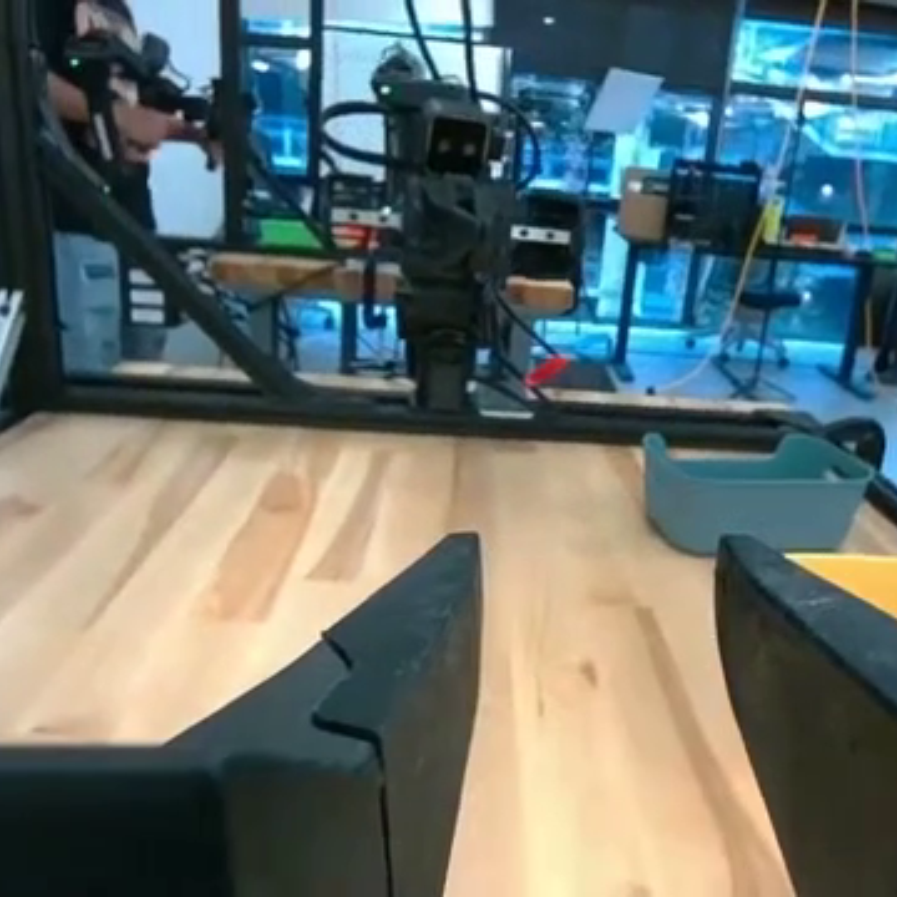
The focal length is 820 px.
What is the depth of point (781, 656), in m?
0.09
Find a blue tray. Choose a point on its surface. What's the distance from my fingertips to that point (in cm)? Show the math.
Where the fingertips would meet: pixel (621, 588), depth ≈ 10.9 cm
Blue tray: pixel (781, 499), depth ≈ 54.8 cm
Ahead = object depth − fingertip depth = 54.8 − 10.9 = 43.9 cm
Right of the fingertips ≈ 15.1 cm
Down from the fingertips ≈ 1.5 cm
Distance = √(ahead² + right² + down²) = √(43.9² + 15.1² + 1.5²) = 46.4 cm
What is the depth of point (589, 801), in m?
0.33
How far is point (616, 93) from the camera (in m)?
3.48
